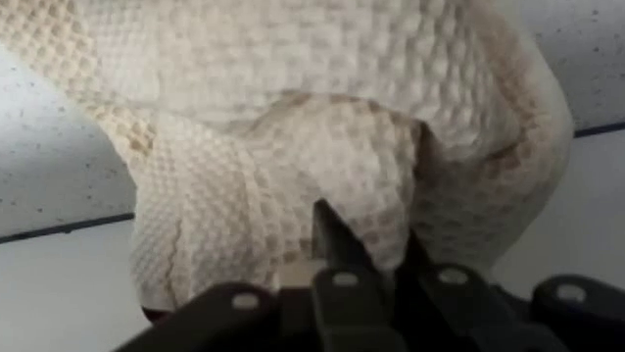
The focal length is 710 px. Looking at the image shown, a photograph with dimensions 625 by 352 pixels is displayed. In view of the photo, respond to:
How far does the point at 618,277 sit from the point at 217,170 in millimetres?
229

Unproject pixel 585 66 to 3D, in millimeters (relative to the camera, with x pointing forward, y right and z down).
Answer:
(340, 122, -50)

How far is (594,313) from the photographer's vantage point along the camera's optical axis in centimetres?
11.8

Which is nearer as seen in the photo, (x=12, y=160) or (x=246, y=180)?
(x=246, y=180)

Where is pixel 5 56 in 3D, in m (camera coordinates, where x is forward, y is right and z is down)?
(0.285, -0.128, -0.050)

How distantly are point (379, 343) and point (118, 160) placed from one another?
0.859ft

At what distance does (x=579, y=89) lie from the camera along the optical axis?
35.0 cm

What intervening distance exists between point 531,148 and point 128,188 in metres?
0.23

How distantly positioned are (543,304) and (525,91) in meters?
0.07

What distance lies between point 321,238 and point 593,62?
0.24 meters

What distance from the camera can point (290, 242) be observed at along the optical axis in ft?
0.53

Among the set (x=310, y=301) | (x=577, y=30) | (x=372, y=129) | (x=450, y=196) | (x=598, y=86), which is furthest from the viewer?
(x=598, y=86)

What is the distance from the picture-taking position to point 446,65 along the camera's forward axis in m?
0.14

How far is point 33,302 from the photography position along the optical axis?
0.34 metres

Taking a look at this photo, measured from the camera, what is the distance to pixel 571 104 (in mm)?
357

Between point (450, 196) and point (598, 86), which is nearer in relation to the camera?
point (450, 196)

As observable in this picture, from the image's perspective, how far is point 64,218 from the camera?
1.190 ft

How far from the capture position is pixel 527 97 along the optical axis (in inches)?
6.74

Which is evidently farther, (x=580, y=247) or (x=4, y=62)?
(x=580, y=247)

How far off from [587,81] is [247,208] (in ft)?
0.78

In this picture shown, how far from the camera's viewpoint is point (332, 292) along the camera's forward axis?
0.12 m

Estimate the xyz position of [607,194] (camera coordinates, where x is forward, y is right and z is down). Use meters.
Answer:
(0.353, 0.136, 0.009)

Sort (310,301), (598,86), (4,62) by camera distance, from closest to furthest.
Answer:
(310,301)
(4,62)
(598,86)
